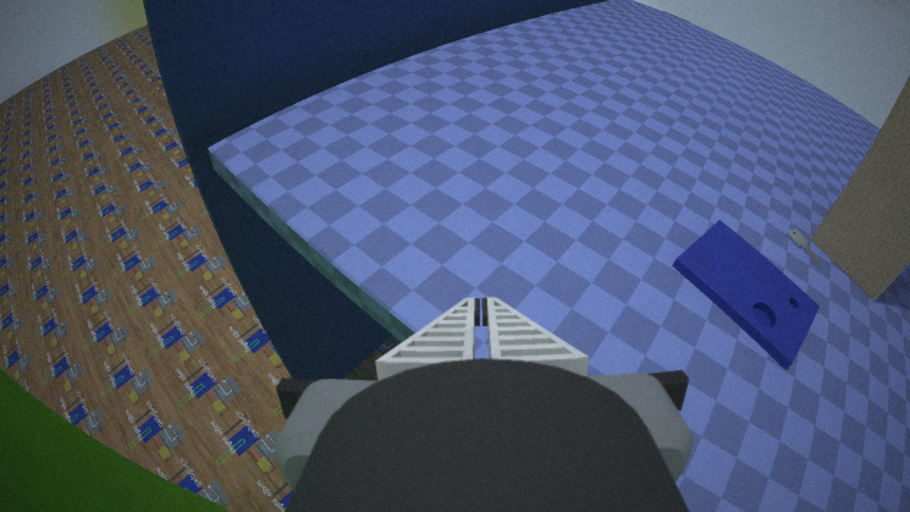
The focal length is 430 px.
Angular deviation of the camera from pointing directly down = 42°
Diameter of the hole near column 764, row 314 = 2.3 centimetres
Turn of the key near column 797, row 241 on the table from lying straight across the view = 73°
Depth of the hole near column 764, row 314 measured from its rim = 0.7 centimetres
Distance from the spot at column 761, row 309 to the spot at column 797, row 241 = 12.3 centimetres
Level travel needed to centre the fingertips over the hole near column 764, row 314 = 22.0 centimetres
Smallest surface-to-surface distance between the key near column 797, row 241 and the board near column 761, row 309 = 6.5 centimetres
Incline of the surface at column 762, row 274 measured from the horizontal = 0°
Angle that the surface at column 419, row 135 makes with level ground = 0°
